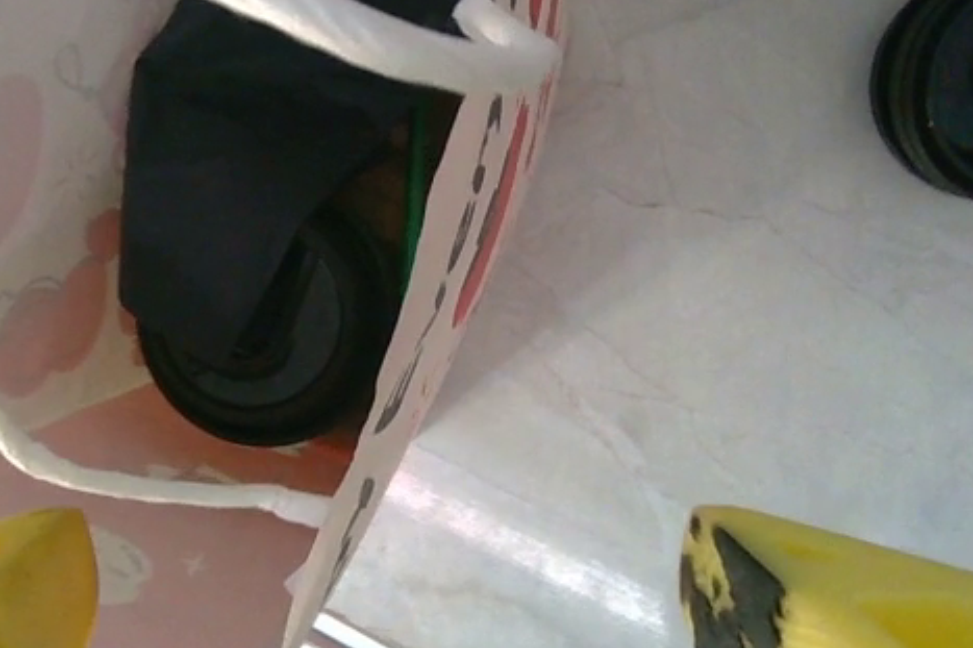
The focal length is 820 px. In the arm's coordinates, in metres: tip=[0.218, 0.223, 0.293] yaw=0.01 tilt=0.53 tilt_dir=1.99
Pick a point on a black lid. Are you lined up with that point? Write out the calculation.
Black lid: pixel (959, 86)
Going straight down, the gripper lands at: (530, 334)
Error right in the picture ≈ 0.159 m
Error up in the picture ≈ 0.094 m
Picture right, in the arm's axes = (cos(yaw), sin(yaw)) = (cos(0.01), sin(0.01)) = (1.000, 0.010)
Picture up, in the arm's axes = (-sin(yaw), cos(yaw)) = (-0.010, 1.000)
Move = error right × picture right + error up × picture up = 0.159 × (1.000, 0.010) + 0.094 × (-0.010, 1.000) = (0.158, 0.096) m
Goal = tip + move = (0.218, 0.223) + (0.158, 0.096) = (0.376, 0.319) m
Distance to move = √(0.158² + 0.096²) = 0.185 m
Lined up (within 0.02 m)? 0.185 ≥ 0.02, so no
